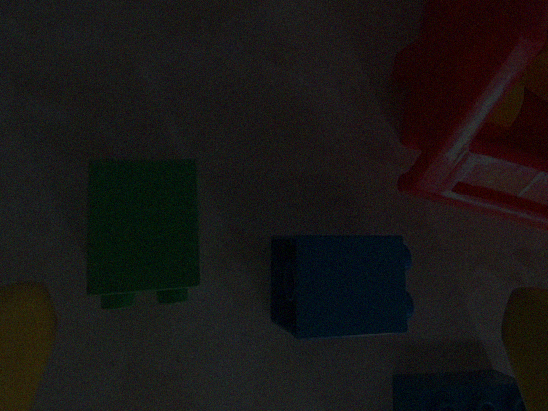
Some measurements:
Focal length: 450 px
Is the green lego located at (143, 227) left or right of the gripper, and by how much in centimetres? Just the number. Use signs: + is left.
3.9
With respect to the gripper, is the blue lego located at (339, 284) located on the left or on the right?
right
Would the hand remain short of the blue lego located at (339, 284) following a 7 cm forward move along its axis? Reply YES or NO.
NO
